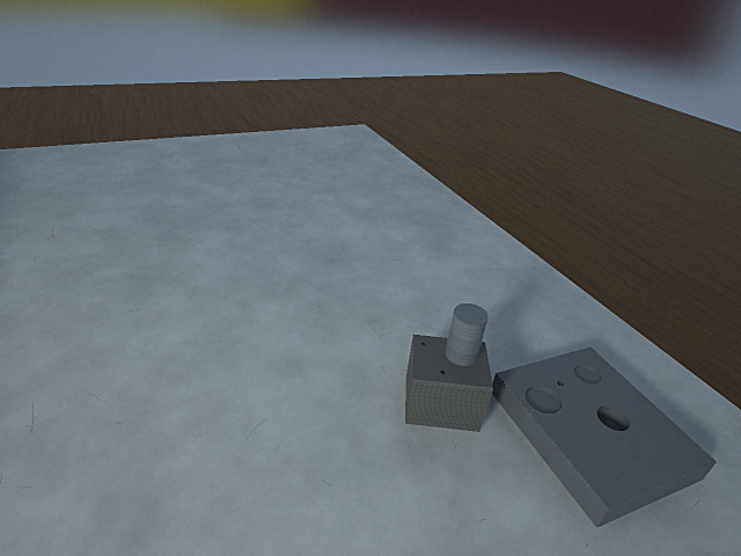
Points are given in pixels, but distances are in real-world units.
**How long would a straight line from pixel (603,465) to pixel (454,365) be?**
Approximately 131 millimeters.

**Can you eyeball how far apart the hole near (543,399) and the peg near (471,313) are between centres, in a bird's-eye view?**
Approximately 76 millimeters.

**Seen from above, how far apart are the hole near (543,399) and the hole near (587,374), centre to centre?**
Approximately 61 millimeters.

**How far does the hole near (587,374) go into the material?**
Approximately 3 millimeters.

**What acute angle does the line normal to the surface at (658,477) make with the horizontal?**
Approximately 90°.

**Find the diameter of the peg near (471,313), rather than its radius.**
Approximately 27 millimeters.

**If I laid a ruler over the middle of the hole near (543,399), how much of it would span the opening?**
Approximately 30 millimeters.

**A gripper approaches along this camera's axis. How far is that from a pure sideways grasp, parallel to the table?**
Approximately 35°.

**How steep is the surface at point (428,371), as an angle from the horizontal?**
Approximately 0°.

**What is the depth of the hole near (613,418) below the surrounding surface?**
Approximately 15 millimeters.

